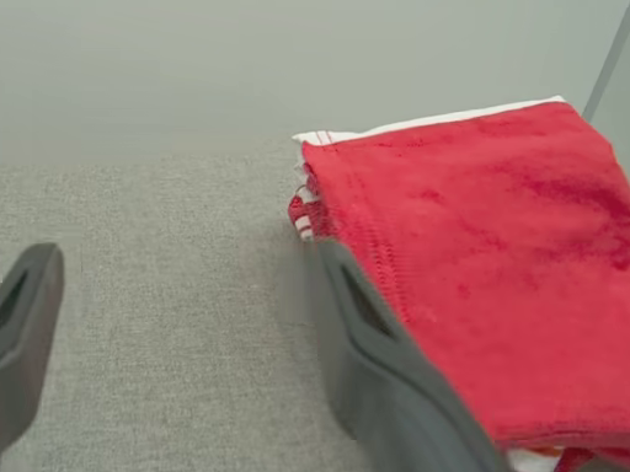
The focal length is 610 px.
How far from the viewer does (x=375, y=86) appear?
2.660 feet

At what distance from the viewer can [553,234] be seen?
0.268 m

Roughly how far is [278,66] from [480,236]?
0.547 meters

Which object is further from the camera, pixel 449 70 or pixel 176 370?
pixel 449 70

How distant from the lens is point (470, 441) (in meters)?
0.075

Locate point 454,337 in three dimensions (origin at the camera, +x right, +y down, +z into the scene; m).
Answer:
(0.047, 0.035, 0.232)

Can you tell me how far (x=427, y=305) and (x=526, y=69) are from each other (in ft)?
2.345

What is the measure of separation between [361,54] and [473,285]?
1.921 ft

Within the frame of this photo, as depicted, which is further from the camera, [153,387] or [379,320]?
[153,387]

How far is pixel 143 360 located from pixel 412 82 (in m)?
0.659

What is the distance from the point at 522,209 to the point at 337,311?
193 mm

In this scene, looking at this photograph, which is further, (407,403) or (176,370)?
(176,370)

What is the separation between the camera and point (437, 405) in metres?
0.079

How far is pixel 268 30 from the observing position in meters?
0.720

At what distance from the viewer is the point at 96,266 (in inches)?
11.33

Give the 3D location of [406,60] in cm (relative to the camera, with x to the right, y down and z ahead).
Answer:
(11.2, -22.0, 80.4)

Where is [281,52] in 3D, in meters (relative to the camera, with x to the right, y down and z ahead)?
(-0.040, -0.222, 0.742)

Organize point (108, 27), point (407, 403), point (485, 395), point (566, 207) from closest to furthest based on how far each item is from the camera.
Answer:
point (407, 403), point (485, 395), point (566, 207), point (108, 27)

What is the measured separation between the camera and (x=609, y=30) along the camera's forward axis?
34.37 inches

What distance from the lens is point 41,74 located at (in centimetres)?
65.5

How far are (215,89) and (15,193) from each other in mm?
444

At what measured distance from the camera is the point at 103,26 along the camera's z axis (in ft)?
2.136

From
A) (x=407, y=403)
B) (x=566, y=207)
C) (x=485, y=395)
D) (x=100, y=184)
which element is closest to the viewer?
(x=407, y=403)
